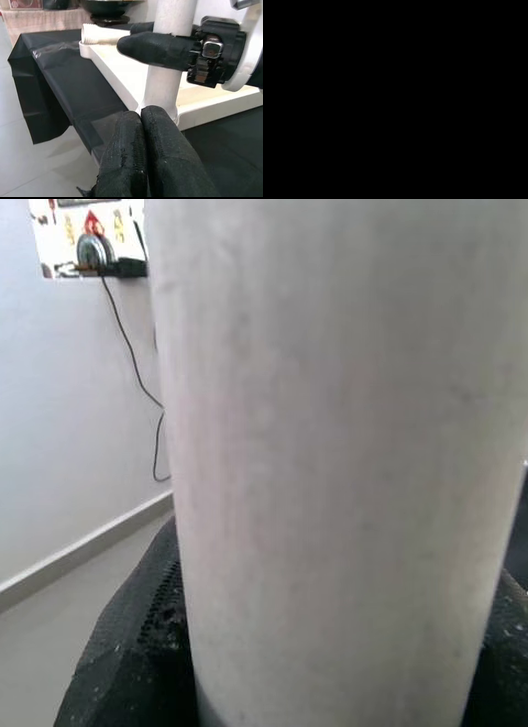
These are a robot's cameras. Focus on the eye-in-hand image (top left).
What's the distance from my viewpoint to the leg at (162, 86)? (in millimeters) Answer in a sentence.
The z-distance from the camera to the leg at (162, 86) is 189 millimeters.
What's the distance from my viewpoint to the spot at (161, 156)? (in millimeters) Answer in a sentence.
The z-distance from the camera to the spot at (161, 156) is 62 millimeters.
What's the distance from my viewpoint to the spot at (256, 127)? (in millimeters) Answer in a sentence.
The z-distance from the camera to the spot at (256, 127) is 293 millimeters.
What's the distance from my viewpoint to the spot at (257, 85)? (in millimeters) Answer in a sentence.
The z-distance from the camera to the spot at (257, 85) is 163 millimeters.
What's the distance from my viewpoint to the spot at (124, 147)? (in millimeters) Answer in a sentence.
The z-distance from the camera to the spot at (124, 147) is 67 millimeters.
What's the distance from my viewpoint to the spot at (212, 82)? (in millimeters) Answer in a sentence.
The z-distance from the camera to the spot at (212, 82) is 165 millimeters.
